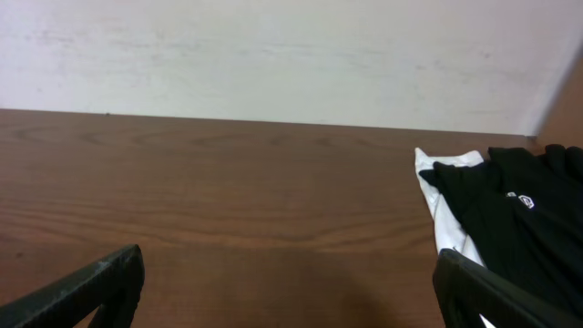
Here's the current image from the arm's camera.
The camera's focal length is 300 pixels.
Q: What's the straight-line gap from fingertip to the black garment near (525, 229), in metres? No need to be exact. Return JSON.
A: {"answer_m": 0.35}
